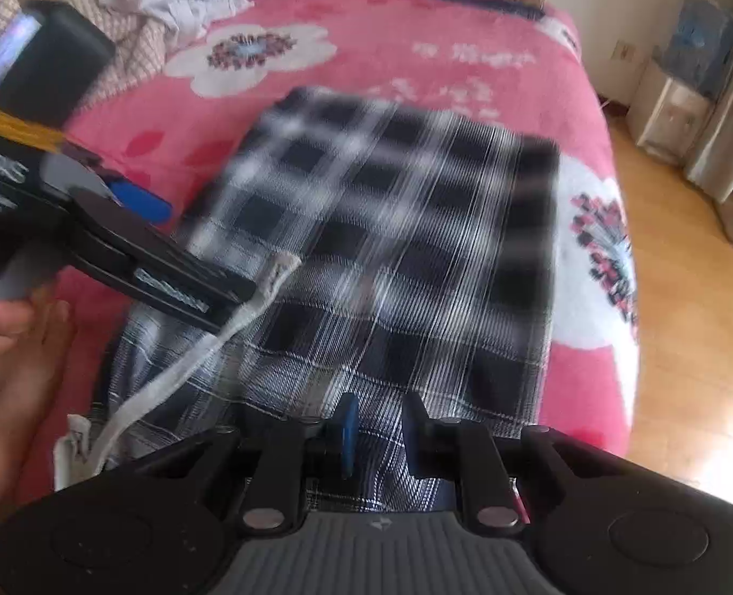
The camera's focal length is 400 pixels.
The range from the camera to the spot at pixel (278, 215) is 26.5 centimeters.
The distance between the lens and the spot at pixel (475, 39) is 51.0 centimeters.
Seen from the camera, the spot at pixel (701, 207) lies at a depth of 115.2 centimeters.
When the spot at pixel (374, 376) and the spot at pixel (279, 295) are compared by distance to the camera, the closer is the spot at pixel (374, 376).
